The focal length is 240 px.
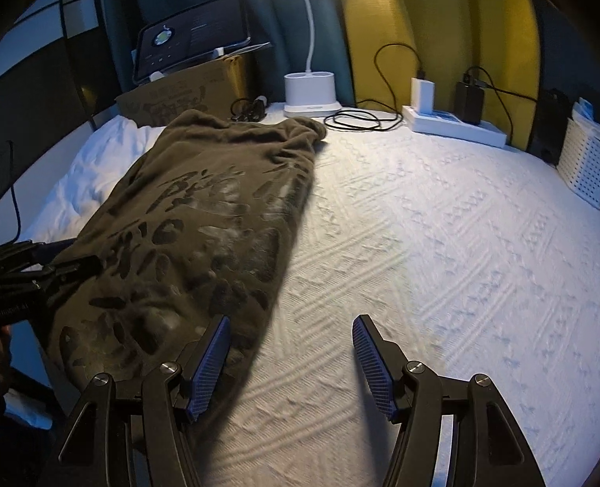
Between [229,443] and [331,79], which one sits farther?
[331,79]

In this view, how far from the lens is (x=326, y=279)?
0.154 m

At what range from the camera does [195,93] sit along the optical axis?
34.9 centimetres

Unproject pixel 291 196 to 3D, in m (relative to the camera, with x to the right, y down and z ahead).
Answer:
(-0.006, -0.035, 0.181)

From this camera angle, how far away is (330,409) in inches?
3.88

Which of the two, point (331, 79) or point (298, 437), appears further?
point (331, 79)

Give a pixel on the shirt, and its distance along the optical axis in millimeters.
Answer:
(199, 233), 149 millimeters

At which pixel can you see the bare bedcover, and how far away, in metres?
(431,245), 0.164 metres

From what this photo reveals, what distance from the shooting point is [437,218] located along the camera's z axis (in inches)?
7.23

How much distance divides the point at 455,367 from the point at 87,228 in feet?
1.088

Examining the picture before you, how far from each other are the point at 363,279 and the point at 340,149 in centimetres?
19.1

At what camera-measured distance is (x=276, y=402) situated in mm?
103

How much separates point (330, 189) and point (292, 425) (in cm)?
19.2

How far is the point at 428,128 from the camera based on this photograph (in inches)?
12.21

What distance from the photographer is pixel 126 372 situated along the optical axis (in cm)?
9.1

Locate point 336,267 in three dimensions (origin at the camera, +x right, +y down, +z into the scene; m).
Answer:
(0.024, 0.016, 0.160)

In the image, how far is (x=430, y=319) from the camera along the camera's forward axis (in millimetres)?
125

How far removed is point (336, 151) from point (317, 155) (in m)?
0.025

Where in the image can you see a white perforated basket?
(587, 157)

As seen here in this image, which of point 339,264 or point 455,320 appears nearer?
point 455,320
